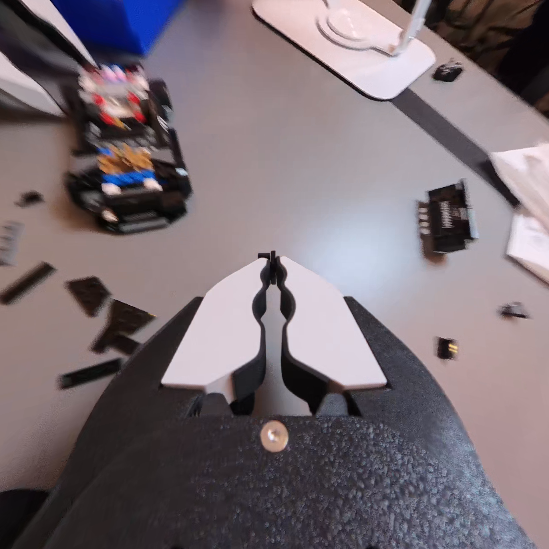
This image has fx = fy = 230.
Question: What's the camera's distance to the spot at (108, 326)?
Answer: approx. 5.9 in

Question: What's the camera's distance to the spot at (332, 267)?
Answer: approx. 7.6 in

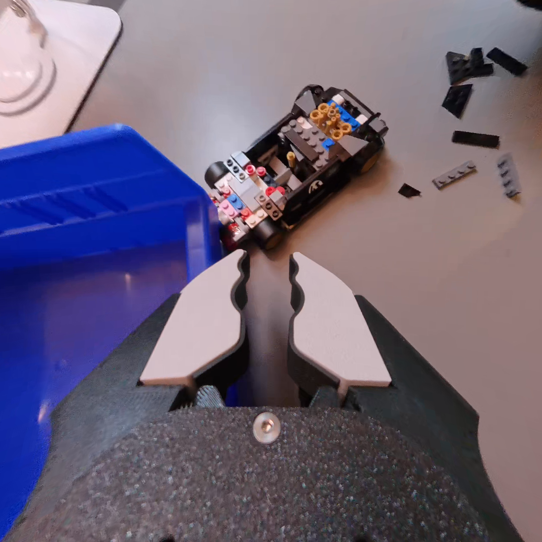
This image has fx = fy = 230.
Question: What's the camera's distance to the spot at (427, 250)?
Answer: approx. 6.8 in

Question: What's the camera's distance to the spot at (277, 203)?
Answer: approx. 6.5 in

